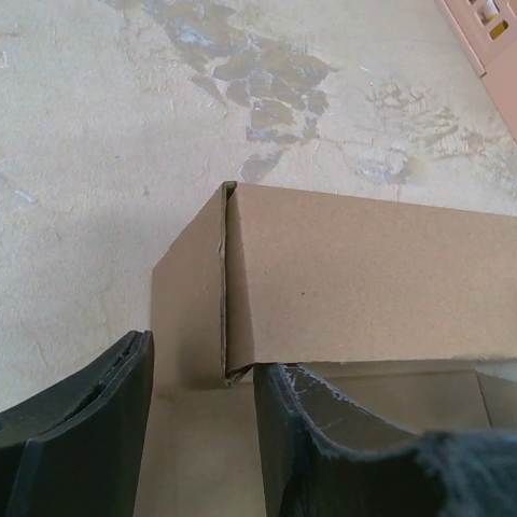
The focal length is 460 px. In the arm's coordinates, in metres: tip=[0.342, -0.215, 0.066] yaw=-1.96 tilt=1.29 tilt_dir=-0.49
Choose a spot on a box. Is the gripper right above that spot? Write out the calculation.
Box: pixel (365, 288)
Spot straight below the gripper: (201, 341)
Error right in the image ≈ 0.033 m
Error up in the image ≈ 0.006 m
Image right, in the arm's axes = (cos(yaw), sin(yaw)) = (cos(-1.96), sin(-1.96)) = (-0.379, -0.925)
Image up, in the arm's axes = (-sin(yaw), cos(yaw)) = (0.925, -0.379)
Move = error right × image right + error up × image up = 0.033 × (-0.379, -0.925) + 0.006 × (0.925, -0.379) = (-0.007, -0.033) m
Target = tip + move = (0.342, -0.215) + (-0.007, -0.033) = (0.335, -0.248) m
Length of the move = √((-0.007)² + (-0.033)²) = 0.034 m
Lined up (within 0.02 m)? 0.034 ≥ 0.02, so no
